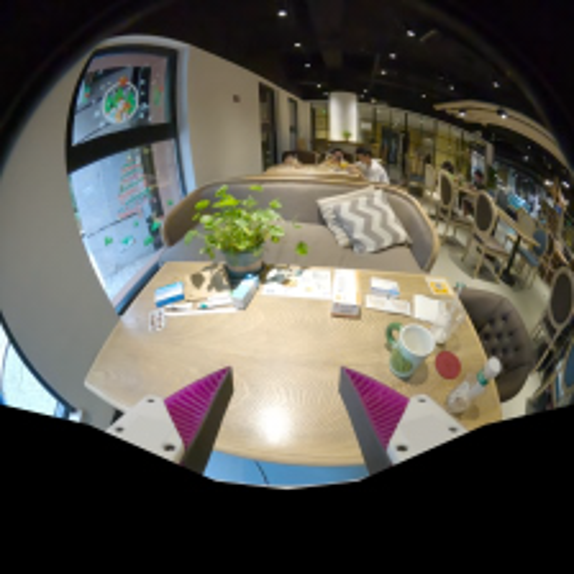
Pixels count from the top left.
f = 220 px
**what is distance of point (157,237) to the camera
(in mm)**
Its depth is about 1491 millimeters.

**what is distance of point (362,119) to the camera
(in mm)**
Its depth is about 4423 millimeters.

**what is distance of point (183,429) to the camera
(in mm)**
Its depth is about 76 millimeters.

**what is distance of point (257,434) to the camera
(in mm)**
Its depth is about 356 millimeters.

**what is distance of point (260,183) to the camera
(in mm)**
Its depth is about 1545 millimeters.

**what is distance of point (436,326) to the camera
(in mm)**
Its depth is about 484 millimeters.

